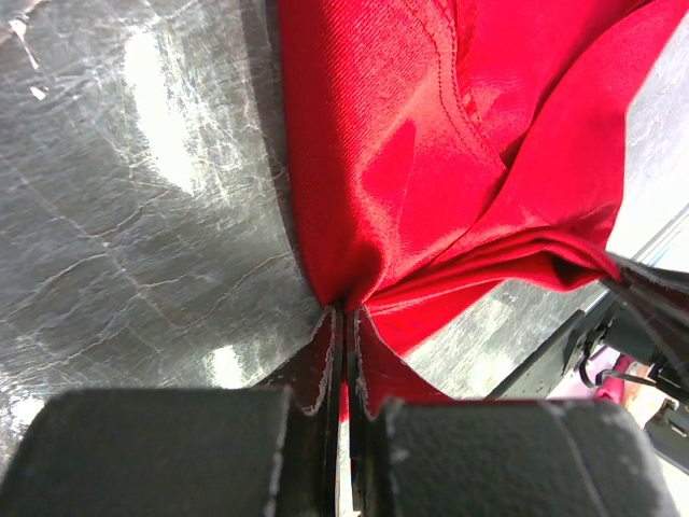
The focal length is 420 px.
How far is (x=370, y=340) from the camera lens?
4.14 inches

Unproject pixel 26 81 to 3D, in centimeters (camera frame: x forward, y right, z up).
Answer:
(6.9, -5.4, 3.0)

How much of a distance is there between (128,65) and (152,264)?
0.141 feet

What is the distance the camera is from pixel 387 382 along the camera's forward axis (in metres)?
0.080

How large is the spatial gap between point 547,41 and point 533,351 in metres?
0.308

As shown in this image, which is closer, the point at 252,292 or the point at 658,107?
the point at 252,292

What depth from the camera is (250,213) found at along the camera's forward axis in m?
0.111

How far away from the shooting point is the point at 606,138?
8.96 inches

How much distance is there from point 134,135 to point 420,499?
8.4cm

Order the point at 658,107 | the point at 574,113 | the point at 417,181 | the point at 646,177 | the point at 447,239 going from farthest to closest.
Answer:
1. the point at 646,177
2. the point at 658,107
3. the point at 574,113
4. the point at 447,239
5. the point at 417,181

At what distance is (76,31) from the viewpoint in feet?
0.233

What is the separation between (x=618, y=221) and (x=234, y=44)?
0.396 meters

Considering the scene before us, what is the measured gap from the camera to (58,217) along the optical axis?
3.20 inches

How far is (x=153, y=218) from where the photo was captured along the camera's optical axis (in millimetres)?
94

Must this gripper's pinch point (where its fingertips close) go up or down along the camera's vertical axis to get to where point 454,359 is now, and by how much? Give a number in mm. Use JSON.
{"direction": "down", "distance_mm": 41}

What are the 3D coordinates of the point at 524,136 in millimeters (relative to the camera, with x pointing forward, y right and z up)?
(183, 76, 54)

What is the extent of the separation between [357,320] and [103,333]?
0.211 feet

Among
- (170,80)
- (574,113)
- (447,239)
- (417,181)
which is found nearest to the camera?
(170,80)

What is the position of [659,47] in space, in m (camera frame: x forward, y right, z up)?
(0.224, 0.166, 0.114)

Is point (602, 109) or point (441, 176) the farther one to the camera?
point (602, 109)

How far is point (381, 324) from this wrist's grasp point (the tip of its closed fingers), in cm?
2.4

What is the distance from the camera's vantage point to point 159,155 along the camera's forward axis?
0.089 m

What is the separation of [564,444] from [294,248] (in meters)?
0.103

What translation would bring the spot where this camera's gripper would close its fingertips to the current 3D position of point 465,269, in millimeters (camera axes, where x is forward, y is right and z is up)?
(37, 52, 15)

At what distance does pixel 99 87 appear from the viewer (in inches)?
3.01

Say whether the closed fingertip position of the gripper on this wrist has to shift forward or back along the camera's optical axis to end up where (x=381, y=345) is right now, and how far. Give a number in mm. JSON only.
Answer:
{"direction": "back", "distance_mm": 46}

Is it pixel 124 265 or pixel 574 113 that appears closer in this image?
pixel 124 265
